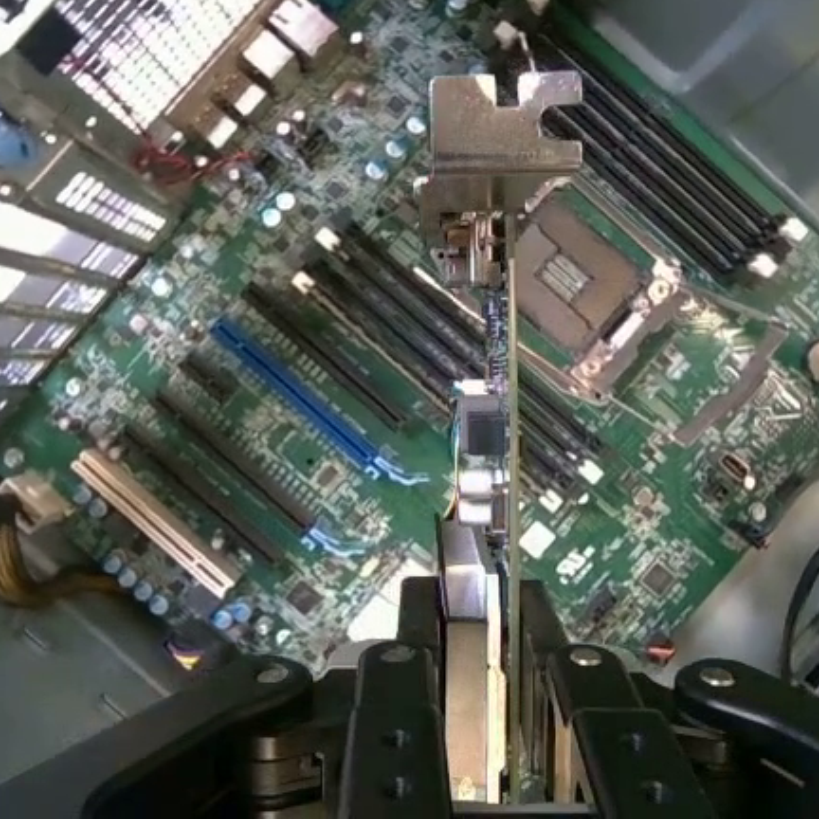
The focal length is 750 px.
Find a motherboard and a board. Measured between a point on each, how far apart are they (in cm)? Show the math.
Motherboard: pixel (264, 383), depth ≈ 33.0 cm
Board: pixel (632, 548), depth ≈ 33.0 cm
Gap across the image ≈ 17.8 cm
Depth gap = 33.0 - 33.0 = 0.0 cm
Straight-line distance = √(gap across the image² + depth gap²) = √(17.8² + 0.0²) = 17.8 cm
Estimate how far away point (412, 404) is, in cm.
32.9
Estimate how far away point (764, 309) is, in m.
0.33
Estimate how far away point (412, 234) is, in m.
0.33
